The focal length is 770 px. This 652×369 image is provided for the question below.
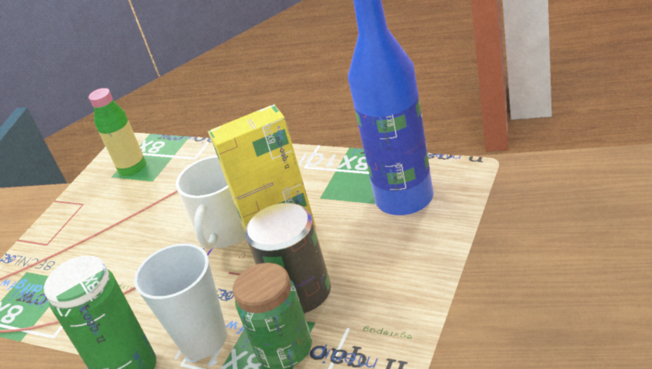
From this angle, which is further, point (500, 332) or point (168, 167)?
point (168, 167)

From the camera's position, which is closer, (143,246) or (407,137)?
(407,137)

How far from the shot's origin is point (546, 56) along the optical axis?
2474mm

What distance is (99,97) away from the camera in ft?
3.566

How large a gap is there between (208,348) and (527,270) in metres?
0.359

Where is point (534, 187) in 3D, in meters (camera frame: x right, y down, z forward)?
(0.258, 0.004, 0.949)

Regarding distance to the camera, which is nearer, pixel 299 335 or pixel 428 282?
pixel 299 335

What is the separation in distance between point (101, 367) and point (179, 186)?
0.849ft

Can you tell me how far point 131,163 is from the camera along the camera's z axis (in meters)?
1.146

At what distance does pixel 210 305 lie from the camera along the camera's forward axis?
80.8 cm

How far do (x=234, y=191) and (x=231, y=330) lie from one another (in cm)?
16.0

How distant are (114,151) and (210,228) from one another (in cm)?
25.7

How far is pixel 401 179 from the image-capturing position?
0.924 m

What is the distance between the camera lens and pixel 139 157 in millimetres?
1154

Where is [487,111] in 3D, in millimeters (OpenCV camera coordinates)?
(511, -231, 2439)

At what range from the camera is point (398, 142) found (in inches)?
35.08

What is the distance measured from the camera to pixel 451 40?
124.61 inches
